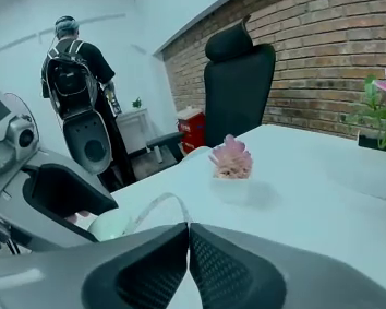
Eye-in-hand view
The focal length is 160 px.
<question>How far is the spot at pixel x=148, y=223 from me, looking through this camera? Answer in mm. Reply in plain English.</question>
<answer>Looking through the camera, the spot at pixel x=148, y=223 is about 221 mm away.</answer>
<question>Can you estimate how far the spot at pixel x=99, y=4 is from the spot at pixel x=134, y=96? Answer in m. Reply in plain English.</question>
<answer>The estimated distance from the spot at pixel x=99, y=4 to the spot at pixel x=134, y=96 is 1.412 m.</answer>
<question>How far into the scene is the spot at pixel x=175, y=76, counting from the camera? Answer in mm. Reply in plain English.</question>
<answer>Seen from the camera, the spot at pixel x=175, y=76 lies at a depth of 2028 mm.</answer>
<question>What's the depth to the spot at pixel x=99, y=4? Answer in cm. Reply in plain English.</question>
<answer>Measured from the camera, the spot at pixel x=99, y=4 is 153.5 cm away.</answer>
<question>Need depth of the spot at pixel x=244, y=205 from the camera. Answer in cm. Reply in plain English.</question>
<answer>The spot at pixel x=244, y=205 has a depth from the camera of 21.3 cm.</answer>
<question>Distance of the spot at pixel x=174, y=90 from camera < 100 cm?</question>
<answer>No</answer>
